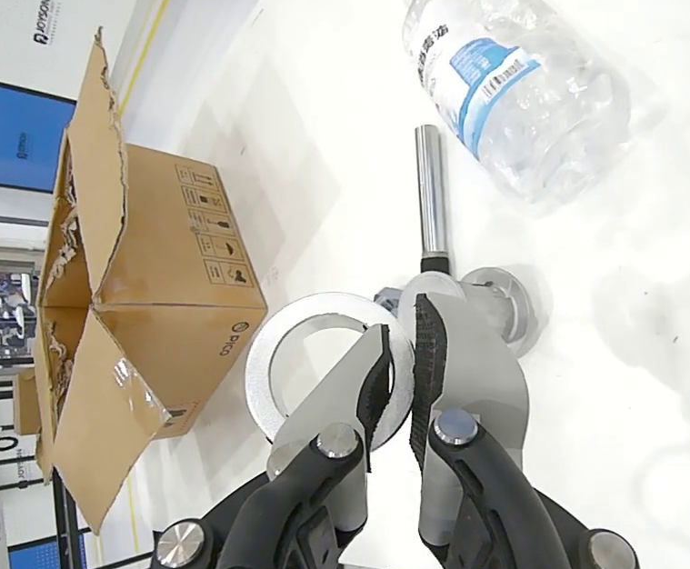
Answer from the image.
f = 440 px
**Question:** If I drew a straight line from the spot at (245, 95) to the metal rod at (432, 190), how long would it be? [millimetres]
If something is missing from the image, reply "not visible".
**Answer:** Just about 341 millimetres.

